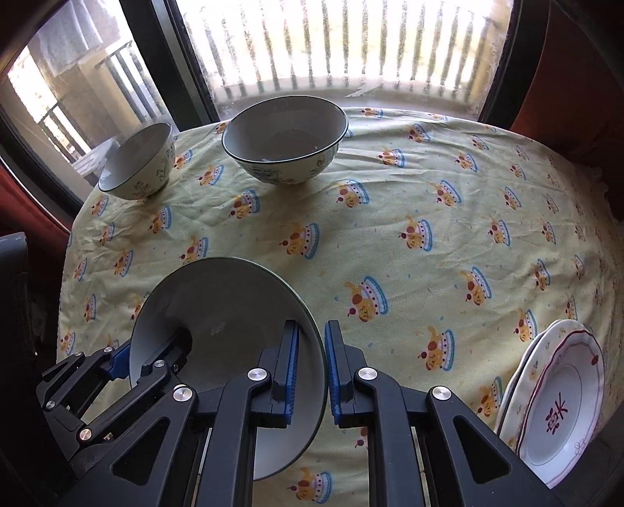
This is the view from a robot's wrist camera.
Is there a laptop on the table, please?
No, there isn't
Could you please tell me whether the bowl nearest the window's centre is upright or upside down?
Upright
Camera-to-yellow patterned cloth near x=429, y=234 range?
22.2 cm
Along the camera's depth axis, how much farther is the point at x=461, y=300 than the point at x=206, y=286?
6.0 cm
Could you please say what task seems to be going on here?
Handling or sorting dishes
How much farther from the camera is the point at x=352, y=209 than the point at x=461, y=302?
4.5 cm
